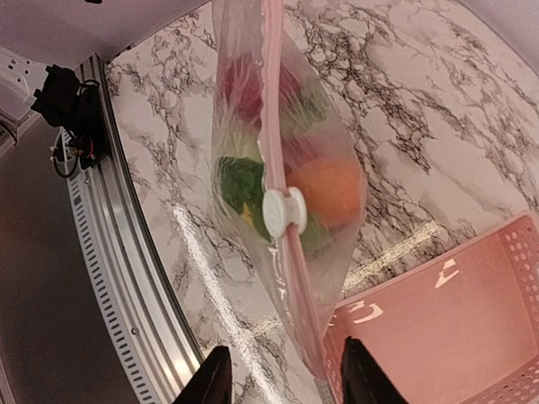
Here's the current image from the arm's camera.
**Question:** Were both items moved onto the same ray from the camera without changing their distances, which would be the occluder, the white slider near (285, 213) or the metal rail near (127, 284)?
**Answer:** The white slider.

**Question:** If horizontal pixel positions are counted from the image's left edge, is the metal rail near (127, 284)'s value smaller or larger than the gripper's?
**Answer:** Smaller.

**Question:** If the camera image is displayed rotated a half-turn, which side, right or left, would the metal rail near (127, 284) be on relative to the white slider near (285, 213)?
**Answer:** Right.

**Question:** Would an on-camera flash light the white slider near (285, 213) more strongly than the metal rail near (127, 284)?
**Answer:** Yes.

